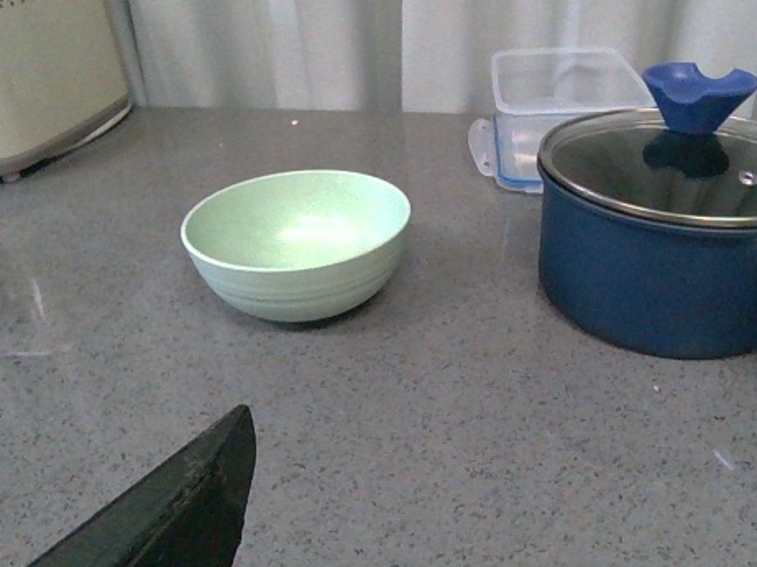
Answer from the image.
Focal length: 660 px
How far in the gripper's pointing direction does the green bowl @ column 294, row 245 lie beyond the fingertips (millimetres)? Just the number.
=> 321
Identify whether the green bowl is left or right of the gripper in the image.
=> left
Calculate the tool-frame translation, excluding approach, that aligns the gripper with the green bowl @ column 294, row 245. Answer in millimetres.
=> left by 120, down by 135
